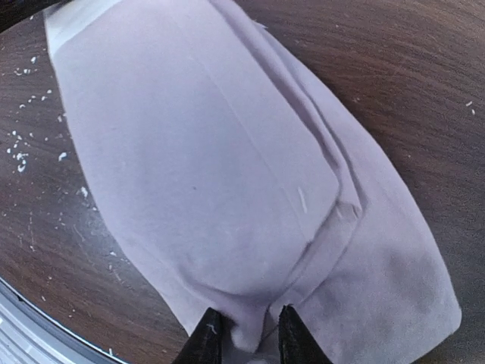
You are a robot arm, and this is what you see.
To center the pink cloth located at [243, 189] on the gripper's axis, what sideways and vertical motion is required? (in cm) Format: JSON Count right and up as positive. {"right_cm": -0.2, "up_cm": 4.7}
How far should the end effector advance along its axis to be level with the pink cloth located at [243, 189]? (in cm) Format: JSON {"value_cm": 2.0}
